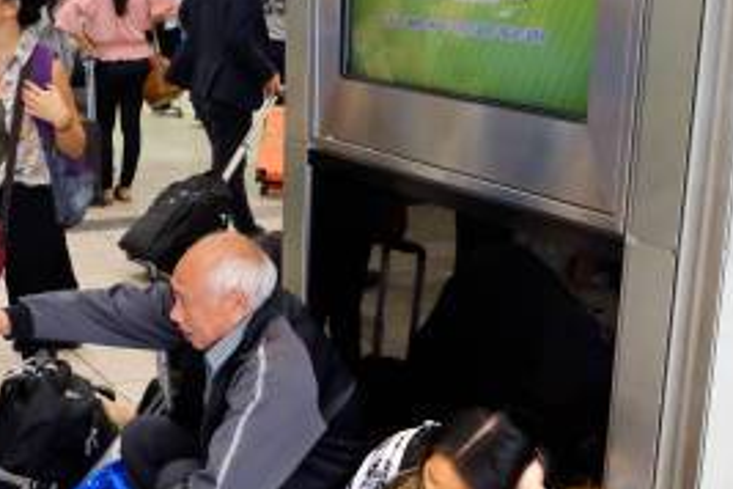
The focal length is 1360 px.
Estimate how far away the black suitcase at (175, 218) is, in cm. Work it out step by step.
Endpoints: (128, 260), (224, 180)
True size ≈ 27.8 cm
Size in the image = √((224 - 128)² + (260 - 180)²) = 125 px
Distance = focal length × true size / size in the image = 1360 × 27.8 / 125 = 302.5 cm
